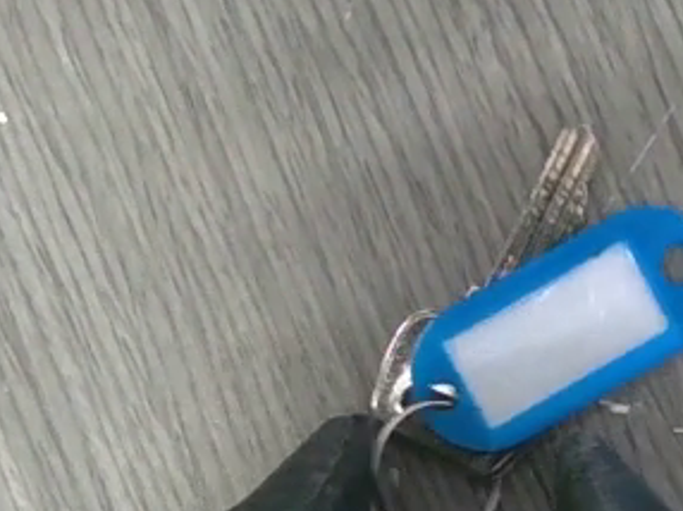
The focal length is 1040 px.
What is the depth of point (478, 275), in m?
0.152
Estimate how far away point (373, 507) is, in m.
0.151
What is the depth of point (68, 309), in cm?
15.0
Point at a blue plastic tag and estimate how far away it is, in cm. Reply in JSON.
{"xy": [600, 309], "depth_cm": 14.2}
